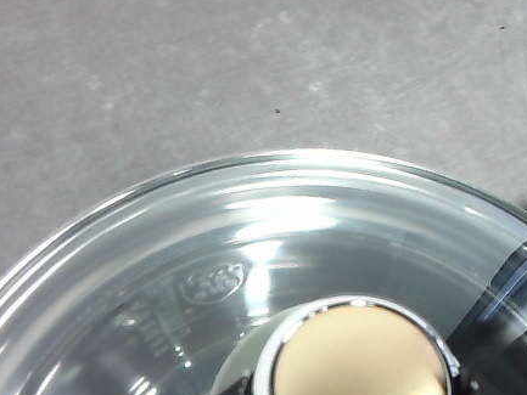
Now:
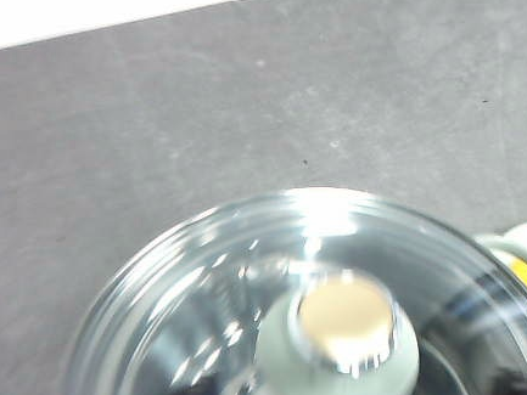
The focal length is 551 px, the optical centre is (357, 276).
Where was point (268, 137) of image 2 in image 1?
[229, 80]
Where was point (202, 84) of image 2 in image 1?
[144, 10]
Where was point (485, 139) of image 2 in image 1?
[503, 77]
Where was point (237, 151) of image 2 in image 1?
[190, 99]
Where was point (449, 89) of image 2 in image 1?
[458, 13]
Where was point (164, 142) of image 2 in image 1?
[95, 89]
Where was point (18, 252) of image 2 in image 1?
out of view
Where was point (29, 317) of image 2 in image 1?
out of view
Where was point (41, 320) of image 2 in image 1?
out of view
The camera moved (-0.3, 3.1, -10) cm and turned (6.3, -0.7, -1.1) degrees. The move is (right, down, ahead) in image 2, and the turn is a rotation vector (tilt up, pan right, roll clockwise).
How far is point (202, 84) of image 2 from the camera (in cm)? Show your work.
Match in image 1: (144, 10)
Lens distortion: small
With the camera's turn undone = (144, 10) rotated by (-6.3, 0.7, 1.1) degrees = (165, 78)
Disparity in x = 165 - 202 = -37 px
Pixels from centre = 165 - 357 = -192 px
Depth = (focal length · move right - pixels from centre · move ahead) / disparity = (551 · (-0.3) - (-192) · (-10)) / (-37) = (-165.3 - 1920) / (-37) = -2085.3 / (-37) = 56.4 cm
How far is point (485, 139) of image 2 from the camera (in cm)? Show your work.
Match in image 1: (503, 77)
Lens distortion: small
With the camera's turn undone = (503, 77) rotated by (-6.3, 0.7, 1.1) degrees = (509, 145)
Disparity in x = 509 - 485 = 24 px
Pixels from centre = 509 - 357 = 152 px
Depth = (focal length · move right - pixels from centre · move ahead) / disparity = (551 · (-0.3) - 152 · (-10)) / 24 = (-165.3 - (-1520)) / 24 = 1354.7 / 24 = 56.4 cm
